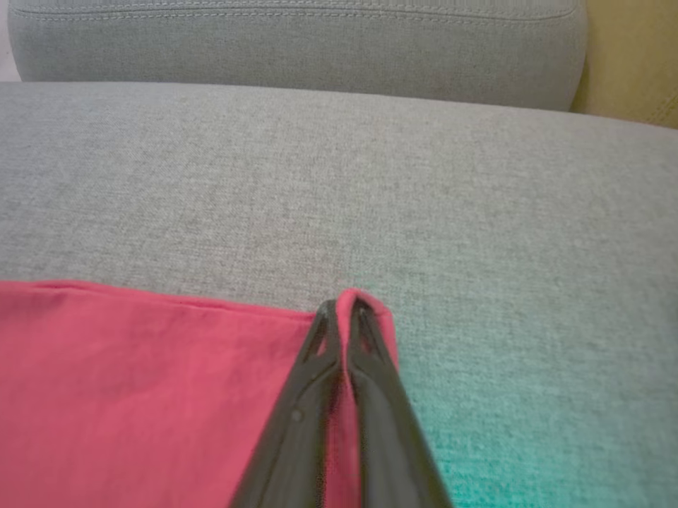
What distance separates the spot at pixel (499, 219) from the camera?
[A] 262 mm
[B] 131 mm
[C] 66 mm
[D] 33 mm
[B] 131 mm
Out of the spot at pixel (665, 274) and the spot at pixel (448, 57), which is closer in?
[A] the spot at pixel (448, 57)
[B] the spot at pixel (665, 274)
[B] the spot at pixel (665, 274)
I'd like the distance from the camera to the spot at pixel (340, 276).
[A] 115 mm
[B] 244 mm
[C] 520 mm
[D] 54 mm
[A] 115 mm
Which is the far one, the spot at pixel (412, 168) or the spot at pixel (186, 325)?
[A] the spot at pixel (186, 325)
[B] the spot at pixel (412, 168)
[B] the spot at pixel (412, 168)
How far from the camera would you say the spot at pixel (22, 142) is?
[A] 77 mm
[B] 55 mm
[C] 109 mm
[D] 154 mm
[D] 154 mm
What's the distance between the spot at pixel (22, 142) and the spot at pixel (412, 168)?
[A] 172 mm
[B] 294 mm
[A] 172 mm
